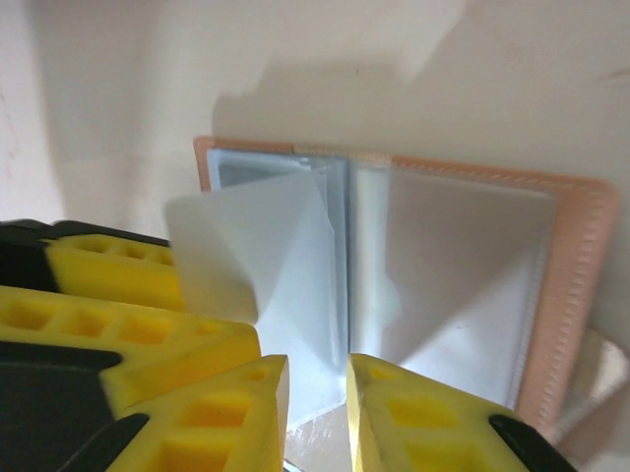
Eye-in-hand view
nearer to lens (the point at (x=258, y=131) / the point at (x=553, y=430)) ... the point at (x=553, y=430)
the point at (x=106, y=259) camera depth ... 11 centimetres
distance camera to the point at (x=232, y=383) ... 7 centimetres
measured depth of the point at (x=362, y=281) ... 15 centimetres
the point at (x=609, y=16) z distance from camera ... 8 centimetres
camera depth of the point at (x=65, y=240) ... 12 centimetres
the point at (x=609, y=16) to the point at (x=553, y=430) dist ... 12 centimetres
